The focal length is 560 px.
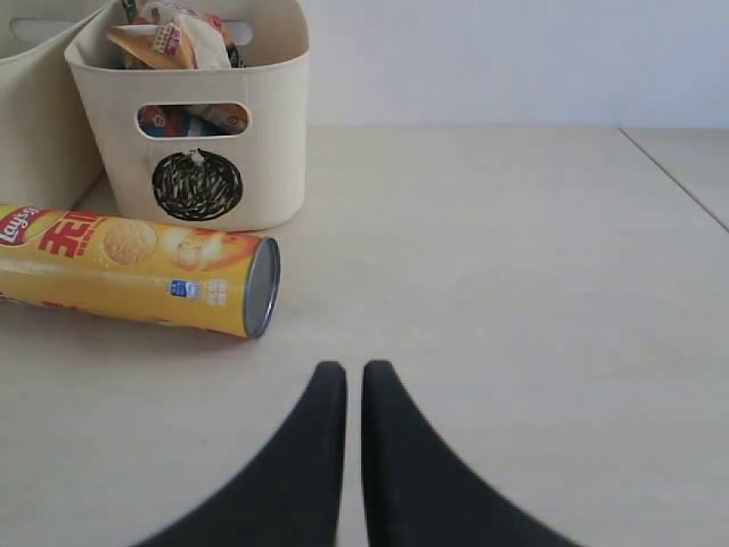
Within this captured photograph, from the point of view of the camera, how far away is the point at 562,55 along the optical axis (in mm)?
634

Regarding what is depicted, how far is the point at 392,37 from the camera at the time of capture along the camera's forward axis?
615mm

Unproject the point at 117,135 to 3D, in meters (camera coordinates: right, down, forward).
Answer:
(-0.178, -0.083, 0.411)

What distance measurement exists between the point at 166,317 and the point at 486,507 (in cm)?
31.9

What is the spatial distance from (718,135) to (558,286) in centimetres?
40.4

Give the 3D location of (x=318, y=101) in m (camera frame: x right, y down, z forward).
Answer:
(-0.051, -0.172, 0.658)

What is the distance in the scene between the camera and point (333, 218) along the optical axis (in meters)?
0.504

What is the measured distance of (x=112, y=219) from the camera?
1.242 ft

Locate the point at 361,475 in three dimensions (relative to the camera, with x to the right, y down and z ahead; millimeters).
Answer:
(0, 42, 106)

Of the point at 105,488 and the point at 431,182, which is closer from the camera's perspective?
the point at 105,488

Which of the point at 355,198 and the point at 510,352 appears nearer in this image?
the point at 510,352

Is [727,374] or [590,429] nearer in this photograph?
[590,429]

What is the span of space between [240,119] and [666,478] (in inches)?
14.28

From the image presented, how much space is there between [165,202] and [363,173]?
0.682 feet

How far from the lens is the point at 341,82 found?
0.645 meters

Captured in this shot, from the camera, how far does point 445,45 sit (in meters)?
0.622

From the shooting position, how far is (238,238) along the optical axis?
0.367 metres

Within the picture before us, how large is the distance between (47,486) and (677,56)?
2.323ft

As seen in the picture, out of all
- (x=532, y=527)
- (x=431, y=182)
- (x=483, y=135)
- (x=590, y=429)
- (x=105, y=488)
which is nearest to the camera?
(x=532, y=527)

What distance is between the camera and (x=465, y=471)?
7.7cm

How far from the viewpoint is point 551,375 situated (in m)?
0.356

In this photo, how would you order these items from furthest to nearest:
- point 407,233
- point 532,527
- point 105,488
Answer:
point 407,233 → point 105,488 → point 532,527

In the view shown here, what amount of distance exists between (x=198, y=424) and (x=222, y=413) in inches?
0.56
